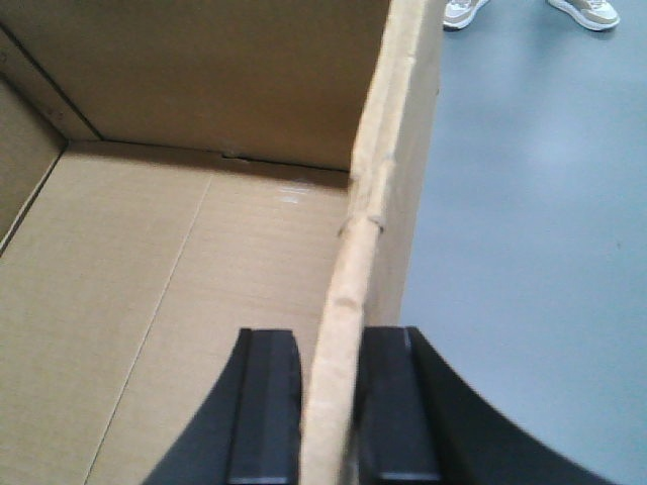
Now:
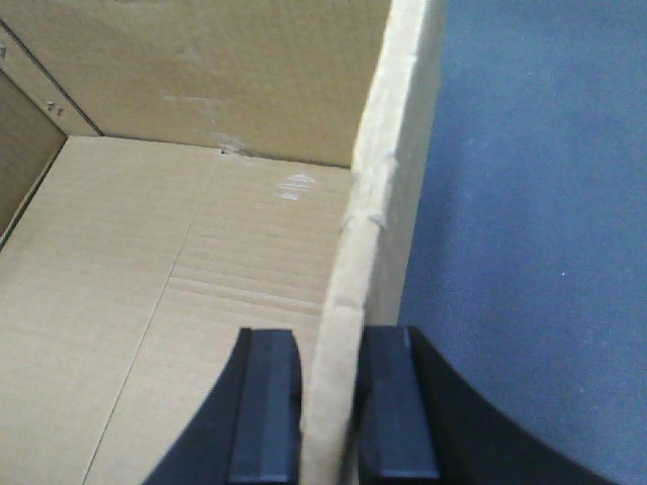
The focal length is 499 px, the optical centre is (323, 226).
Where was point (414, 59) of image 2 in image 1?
[414, 61]
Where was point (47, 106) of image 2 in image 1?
[47, 110]
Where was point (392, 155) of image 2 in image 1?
[392, 156]
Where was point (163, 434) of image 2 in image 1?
[164, 437]
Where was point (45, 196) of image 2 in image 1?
[46, 199]
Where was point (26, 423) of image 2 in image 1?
[27, 426]
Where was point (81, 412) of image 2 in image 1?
[82, 415]
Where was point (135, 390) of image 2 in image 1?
[136, 392]
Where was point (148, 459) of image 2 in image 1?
[149, 461]
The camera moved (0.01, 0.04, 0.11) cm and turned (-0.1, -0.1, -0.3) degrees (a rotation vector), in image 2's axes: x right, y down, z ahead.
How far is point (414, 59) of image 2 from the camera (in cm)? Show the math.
Same point in image 1: (414, 61)
Lens distortion: small
Without the rotation = (414, 61) rotated by (0.1, 0.1, 0.3) degrees = (416, 60)
Shift in x = 416 - 414 = 2 px, too small to triangulate
Depth by eye: about 10.7 cm
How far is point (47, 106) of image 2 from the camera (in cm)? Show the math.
Same point in image 1: (47, 110)
Lens distortion: small
Without the rotation = (47, 110) rotated by (0.1, 0.1, 0.3) degrees = (49, 108)
Shift in x = 49 - 47 = 2 px, too small to triangulate
Depth by eye: about 38.3 cm
